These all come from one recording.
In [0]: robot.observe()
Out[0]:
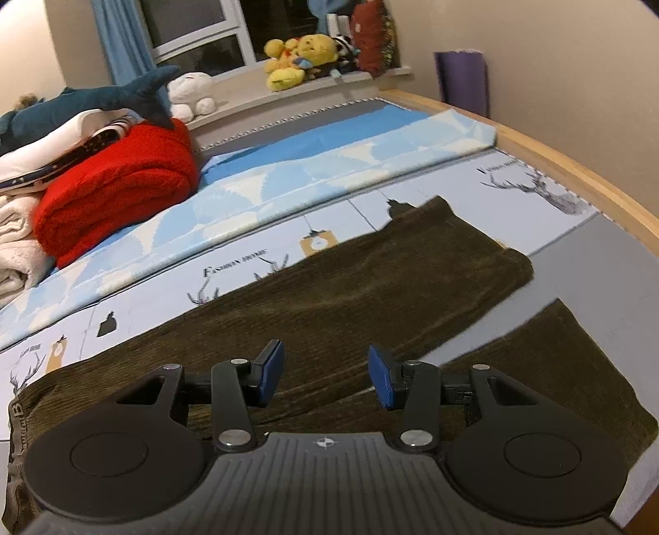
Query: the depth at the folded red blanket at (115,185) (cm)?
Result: 64.1
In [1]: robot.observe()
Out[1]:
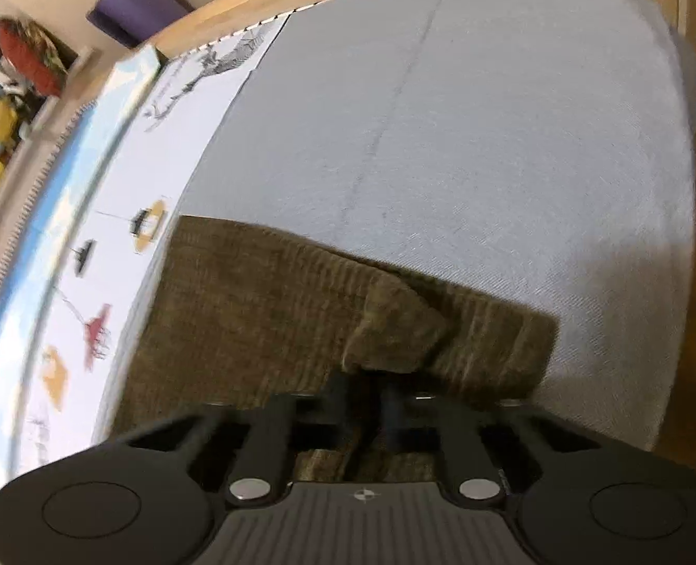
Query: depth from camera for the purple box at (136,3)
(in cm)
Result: 75.7
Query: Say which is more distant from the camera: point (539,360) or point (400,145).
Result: point (400,145)
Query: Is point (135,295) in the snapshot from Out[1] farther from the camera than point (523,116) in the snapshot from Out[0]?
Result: No.
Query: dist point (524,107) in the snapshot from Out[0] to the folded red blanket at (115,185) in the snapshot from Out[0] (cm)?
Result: 134.9
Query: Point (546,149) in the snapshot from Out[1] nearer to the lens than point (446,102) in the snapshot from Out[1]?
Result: Yes.
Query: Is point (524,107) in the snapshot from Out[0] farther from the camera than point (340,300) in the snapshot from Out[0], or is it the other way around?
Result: point (524,107) in the snapshot from Out[0]
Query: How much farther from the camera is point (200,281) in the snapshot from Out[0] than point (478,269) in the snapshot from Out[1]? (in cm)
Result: 33.5
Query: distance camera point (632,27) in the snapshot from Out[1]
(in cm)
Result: 15.9
